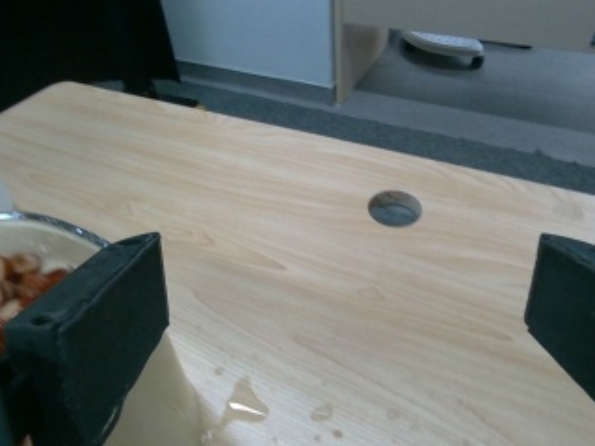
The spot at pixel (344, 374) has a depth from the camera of 27.1 centimeters.
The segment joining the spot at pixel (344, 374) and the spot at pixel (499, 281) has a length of 14.4 centimeters.
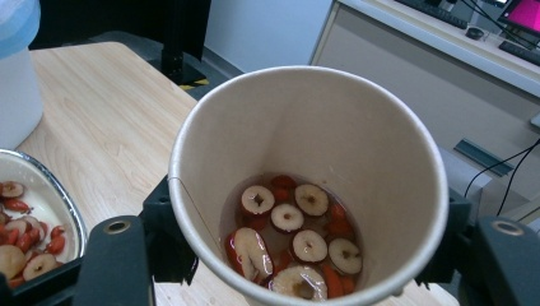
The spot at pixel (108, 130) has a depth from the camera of 41.6 centimeters.
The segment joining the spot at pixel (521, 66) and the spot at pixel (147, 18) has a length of 180.2 centimeters.
